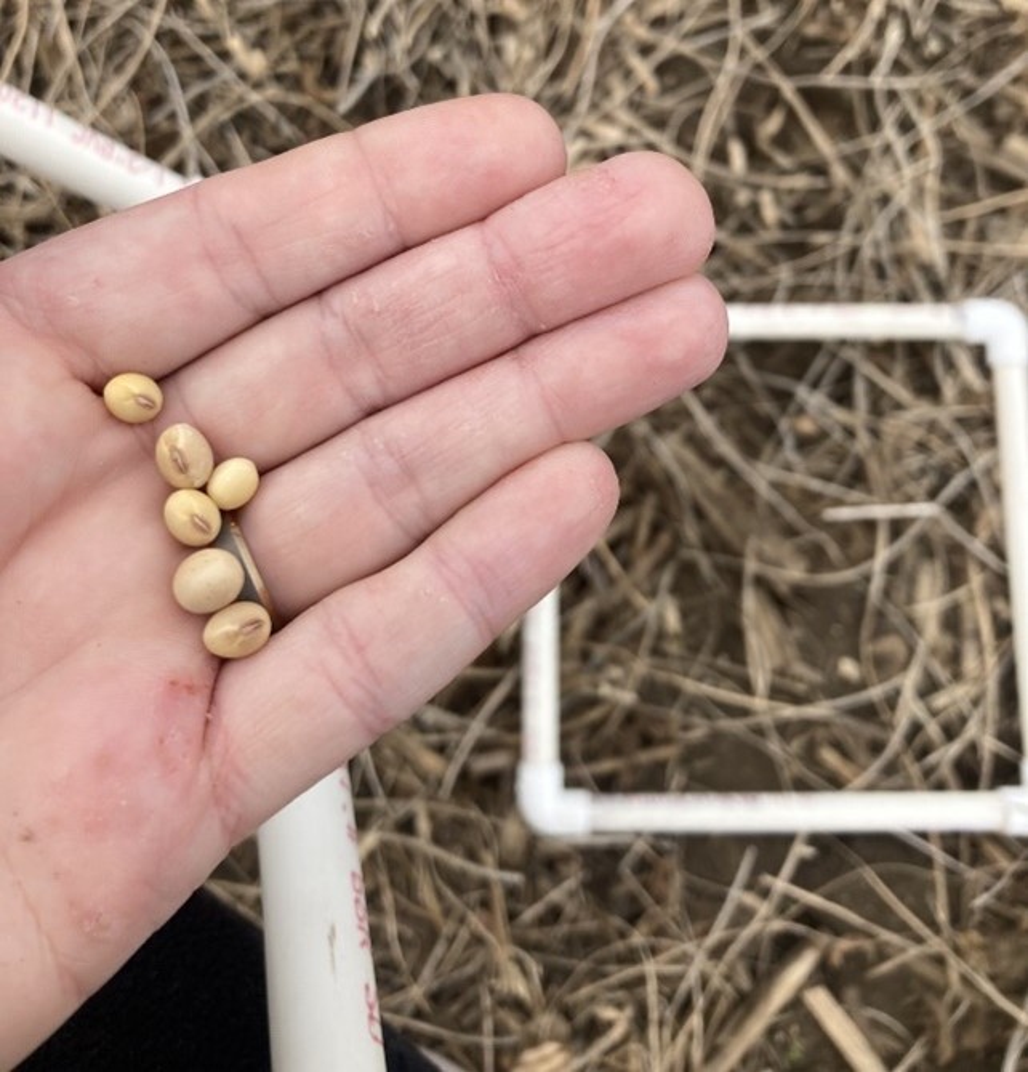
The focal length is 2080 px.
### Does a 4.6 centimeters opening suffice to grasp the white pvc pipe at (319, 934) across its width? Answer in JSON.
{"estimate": true}

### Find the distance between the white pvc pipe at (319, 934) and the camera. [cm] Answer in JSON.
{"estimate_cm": 46.4}

